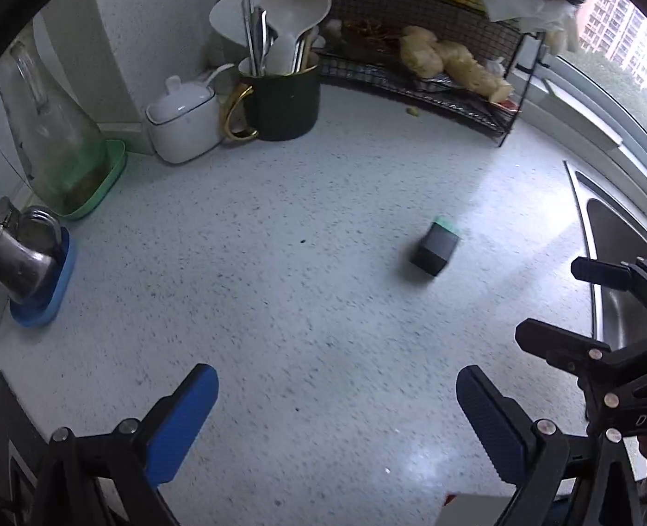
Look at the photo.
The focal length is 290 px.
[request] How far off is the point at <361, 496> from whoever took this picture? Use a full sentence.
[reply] The point at <361, 496> appears at a camera distance of 14.8 centimeters.
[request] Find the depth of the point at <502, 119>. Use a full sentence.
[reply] Along the camera's viewing axis, the point at <502, 119> is 29.9 centimeters out.
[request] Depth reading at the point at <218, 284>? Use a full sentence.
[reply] The depth of the point at <218, 284> is 22.9 centimeters.
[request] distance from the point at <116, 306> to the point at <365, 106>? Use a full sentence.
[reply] Measured point to point, the point at <116, 306> and the point at <365, 106> are 38.6 centimeters apart.
